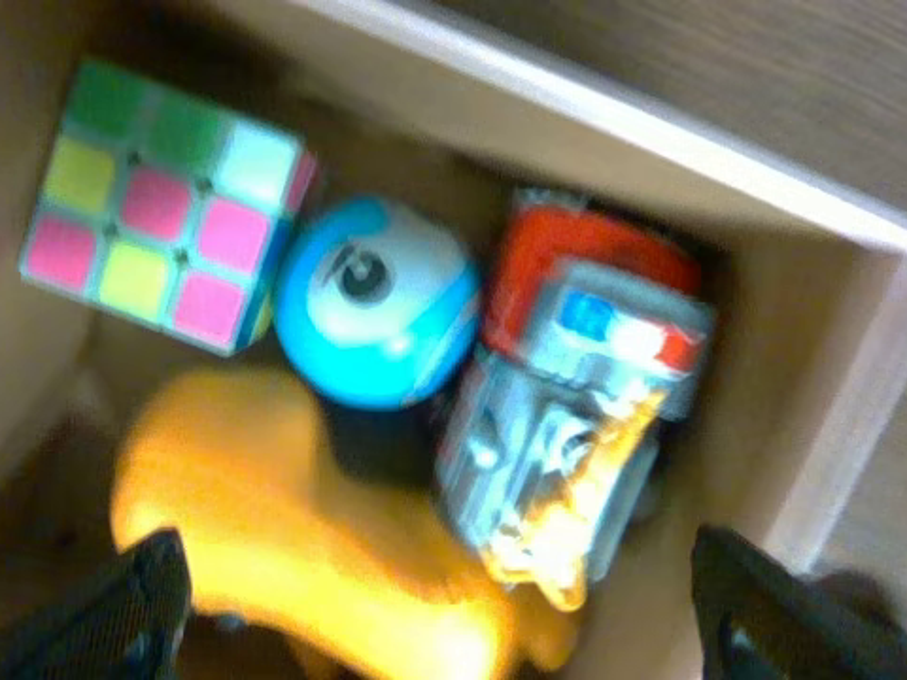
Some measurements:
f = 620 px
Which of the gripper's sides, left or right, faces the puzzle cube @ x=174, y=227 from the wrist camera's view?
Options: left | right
left
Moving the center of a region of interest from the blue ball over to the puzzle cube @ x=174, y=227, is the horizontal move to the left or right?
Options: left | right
left
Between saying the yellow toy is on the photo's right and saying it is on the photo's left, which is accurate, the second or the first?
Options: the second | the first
the second
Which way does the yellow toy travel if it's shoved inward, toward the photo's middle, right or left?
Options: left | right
right
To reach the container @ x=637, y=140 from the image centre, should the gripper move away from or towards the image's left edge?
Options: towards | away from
away from
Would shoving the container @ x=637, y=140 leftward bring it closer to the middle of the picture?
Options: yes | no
yes
